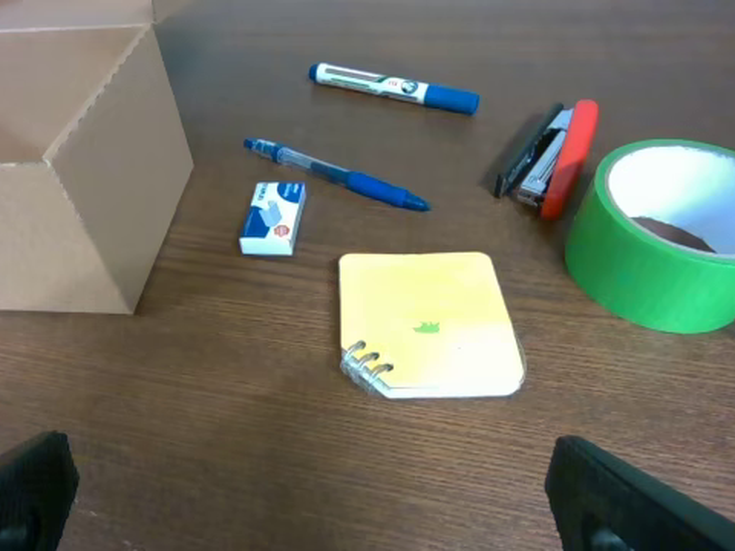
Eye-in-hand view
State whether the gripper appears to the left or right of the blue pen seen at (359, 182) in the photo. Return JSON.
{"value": "left"}
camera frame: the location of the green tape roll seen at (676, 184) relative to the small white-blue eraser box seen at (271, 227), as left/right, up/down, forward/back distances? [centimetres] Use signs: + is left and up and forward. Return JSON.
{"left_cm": -22.3, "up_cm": 2.2, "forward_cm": -2.0}
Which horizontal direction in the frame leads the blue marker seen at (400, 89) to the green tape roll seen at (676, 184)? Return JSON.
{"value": "right"}
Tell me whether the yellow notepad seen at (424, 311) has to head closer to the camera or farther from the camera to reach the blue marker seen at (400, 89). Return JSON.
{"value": "farther"}
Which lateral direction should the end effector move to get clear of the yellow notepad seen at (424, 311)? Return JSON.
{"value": "left"}
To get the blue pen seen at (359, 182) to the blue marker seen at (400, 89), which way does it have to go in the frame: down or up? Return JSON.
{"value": "up"}
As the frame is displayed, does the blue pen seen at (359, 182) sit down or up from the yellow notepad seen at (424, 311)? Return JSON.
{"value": "up"}
